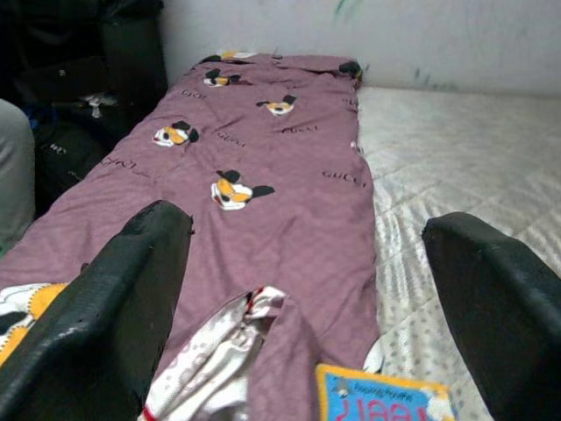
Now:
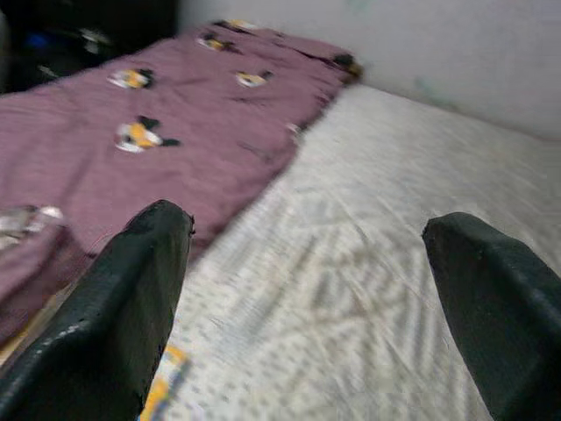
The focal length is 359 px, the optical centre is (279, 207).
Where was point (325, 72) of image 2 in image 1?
[338, 83]
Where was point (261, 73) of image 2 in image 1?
[284, 98]
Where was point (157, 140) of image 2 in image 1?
[249, 191]
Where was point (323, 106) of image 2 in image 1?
[356, 116]
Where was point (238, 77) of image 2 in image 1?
[267, 108]
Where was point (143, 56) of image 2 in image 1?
[165, 109]
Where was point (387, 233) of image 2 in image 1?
[499, 220]
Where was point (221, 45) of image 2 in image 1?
[226, 79]
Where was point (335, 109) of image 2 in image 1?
[363, 116]
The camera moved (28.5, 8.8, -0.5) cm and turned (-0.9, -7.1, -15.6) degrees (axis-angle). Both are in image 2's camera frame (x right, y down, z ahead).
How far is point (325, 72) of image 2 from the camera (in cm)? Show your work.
Match in image 1: (338, 83)
Lens distortion: small
Without the rotation = (338, 83) rotated by (0.9, 7.1, 15.6) degrees = (418, 100)
Shift in x = 418 - 325 = 93 px
Pixels from centre = 418 - 279 = 139 px
Depth = (focal length · move right - pixels from centre · move ahead) / shift = (359 · 28.5 - 139 · (-0.5)) / 93 = (10231.5 - (-69.5)) / 93 = 10301 / 93 = 110.8 cm
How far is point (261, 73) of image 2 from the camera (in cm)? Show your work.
Match in image 1: (284, 98)
Lens distortion: small
Without the rotation = (284, 98) rotated by (0.9, 7.1, 15.6) degrees = (359, 102)
Shift in x = 359 - 261 = 98 px
Pixels from centre = 359 - 279 = 80 px
Depth = (focal length · move right - pixels from centre · move ahead) / shift = (359 · 28.5 - 80 · (-0.5)) / 98 = (10231.5 - (-40)) / 98 = 10271.5 / 98 = 104.8 cm
